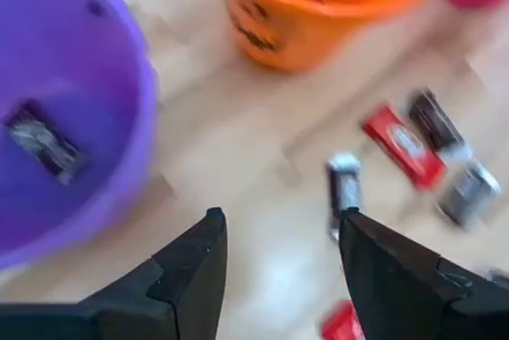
Q1. Suppose the planner flips the frame vertically. Which side, right or left, holds the dark bar?
A1. left

Q2. If the purple bucket at (6,122) were slid sideways to the farther side edge of the photo, which edge would it reach, right or left?
A2. right

Q3. If this photo were placed immediately to the left of another photo, would the dark bar be closer to the join than to this photo's outer edge?
A3. no

Q4. When the purple bucket at (6,122) is dragged toward the photo's centre, which side of it leads, right or left?
A4. right

